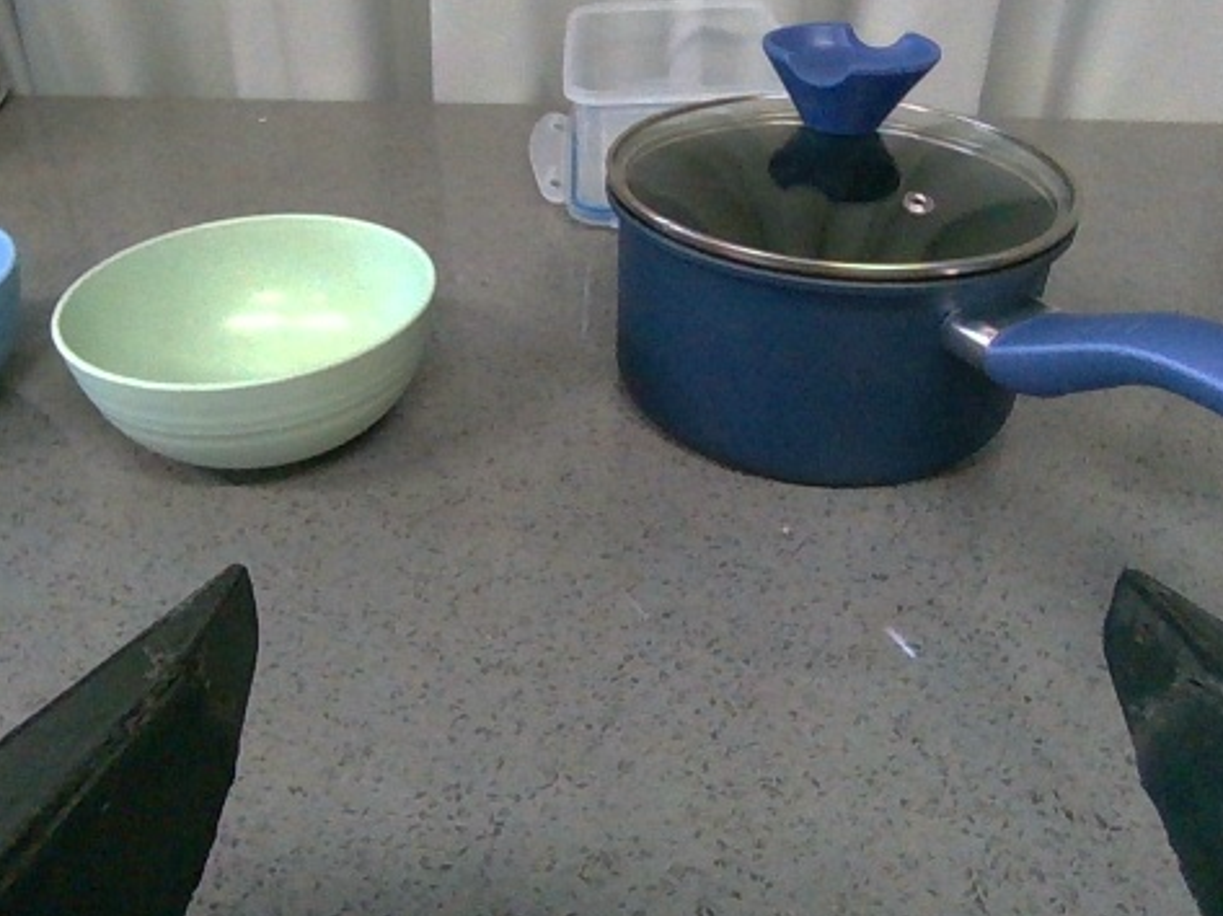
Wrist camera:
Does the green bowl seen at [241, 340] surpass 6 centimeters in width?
Yep.
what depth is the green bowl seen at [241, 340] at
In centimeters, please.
43.2 centimeters.
